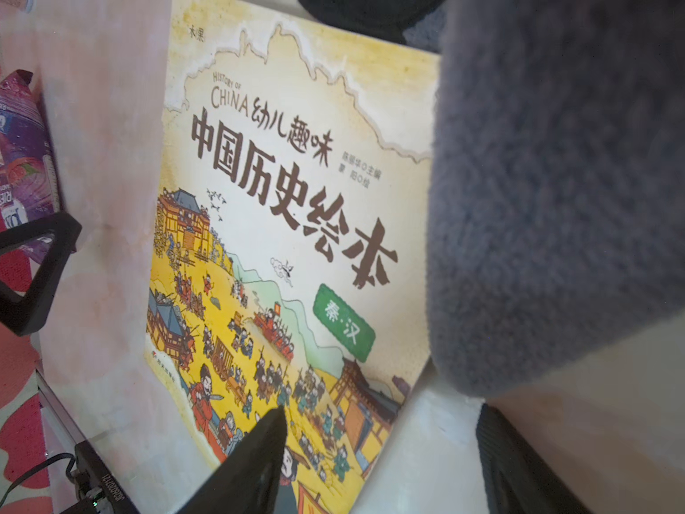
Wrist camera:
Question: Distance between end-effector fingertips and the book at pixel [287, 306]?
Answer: 2.6 inches.

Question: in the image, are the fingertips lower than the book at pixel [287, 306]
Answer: Yes.

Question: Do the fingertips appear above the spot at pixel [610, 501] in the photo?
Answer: Yes.

